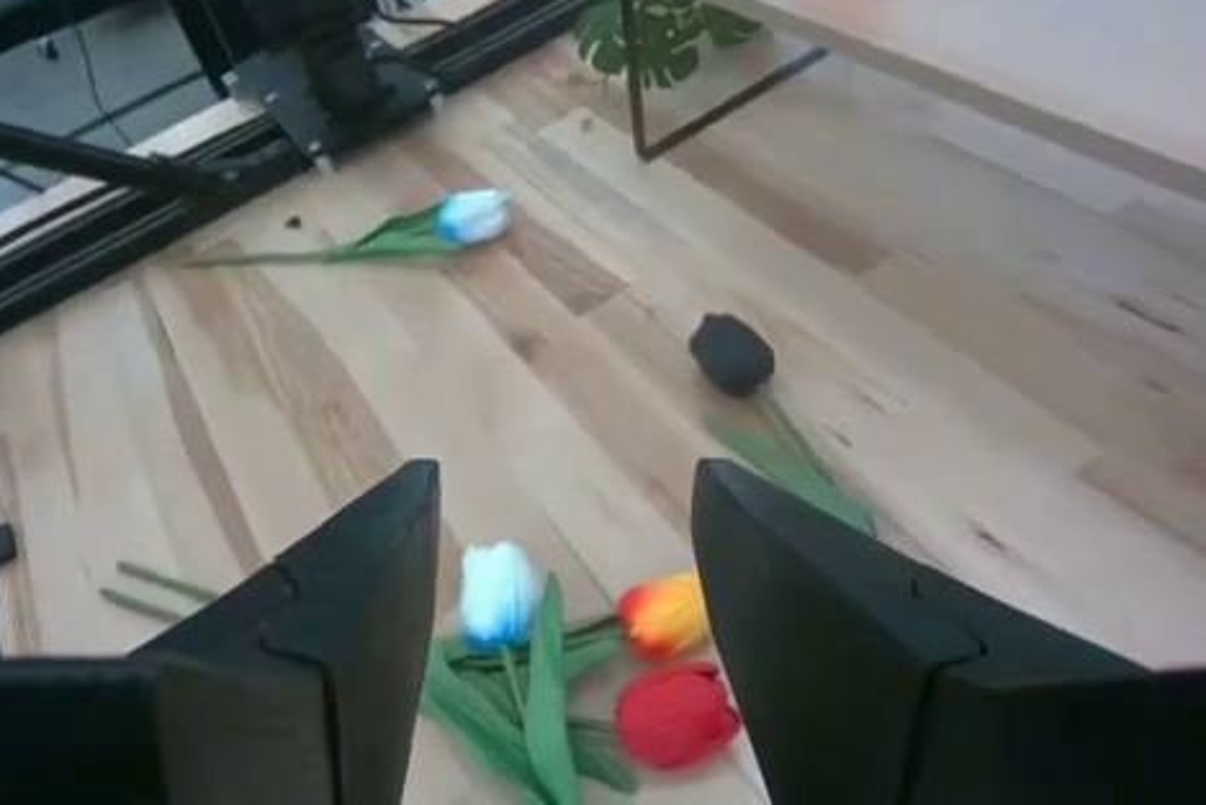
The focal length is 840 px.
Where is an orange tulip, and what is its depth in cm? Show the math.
Position in the image: (659, 608)
Edge pixels: (655, 579), (673, 654)
Apparent size = √((673 - 655)² + (654 - 579)²) = 77 px
Real size ≈ 3.0 cm
Distance from the camera = focal length · real size / apparent size = 840 · 3.0 / 77 = 32.7 cm
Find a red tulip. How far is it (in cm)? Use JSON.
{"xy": [677, 716], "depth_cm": 31.2}
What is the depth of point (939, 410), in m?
0.401
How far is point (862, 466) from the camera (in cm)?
39.1
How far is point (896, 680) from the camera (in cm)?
6.3
